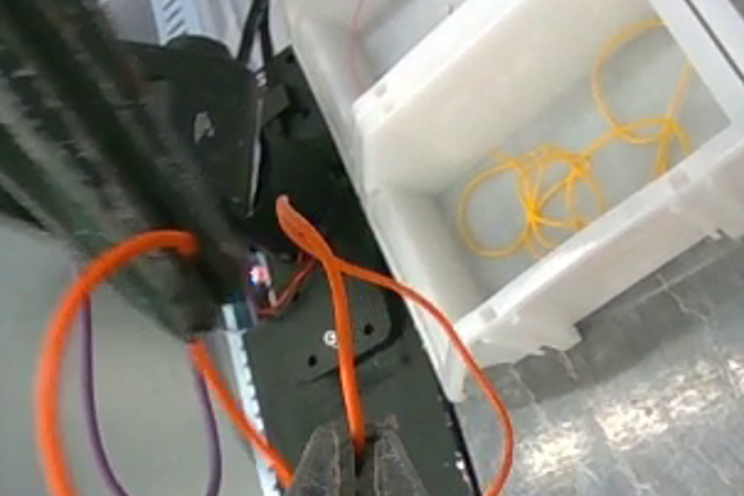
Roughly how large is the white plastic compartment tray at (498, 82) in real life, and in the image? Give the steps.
True span ≈ 13.6 cm
Edges: (454, 16), (641, 277)
Span in pixels = √((641 − 454)² + (277 − 16)²) = 321 px
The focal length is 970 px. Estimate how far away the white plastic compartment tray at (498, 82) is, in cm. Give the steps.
Depth = focal length × true span / span in pixels = 970 × 13.6 / 321 = 41.1 cm
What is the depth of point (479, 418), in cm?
46.8
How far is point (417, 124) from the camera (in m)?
0.440
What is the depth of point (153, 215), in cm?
12.5
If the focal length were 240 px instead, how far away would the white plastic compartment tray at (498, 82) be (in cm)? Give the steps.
Depth = focal length × true span / span in pixels = 240 × 13.6 / 321 = 10.2 cm
